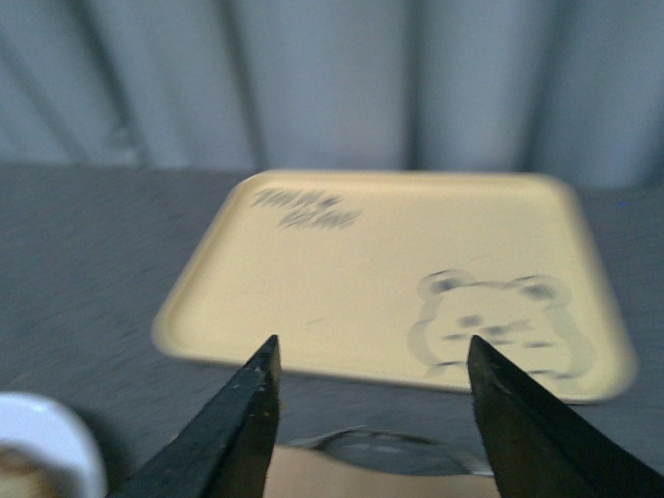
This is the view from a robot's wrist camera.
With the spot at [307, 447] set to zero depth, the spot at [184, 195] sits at 22.3 cm.
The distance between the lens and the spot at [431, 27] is 34.5 cm.
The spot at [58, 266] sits 39.6 cm from the camera.
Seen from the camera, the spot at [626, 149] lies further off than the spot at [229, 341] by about 6.8 cm.
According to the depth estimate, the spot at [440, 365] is 26.2 cm from the camera.
